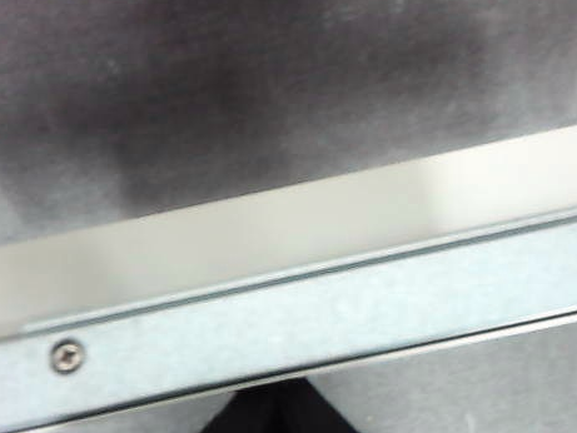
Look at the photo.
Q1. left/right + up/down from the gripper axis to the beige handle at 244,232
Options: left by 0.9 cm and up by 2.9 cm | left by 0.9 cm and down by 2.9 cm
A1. left by 0.9 cm and up by 2.9 cm

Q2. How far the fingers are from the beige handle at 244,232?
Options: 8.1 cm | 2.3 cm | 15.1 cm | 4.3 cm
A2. 4.3 cm

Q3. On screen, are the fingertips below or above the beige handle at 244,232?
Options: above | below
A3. below

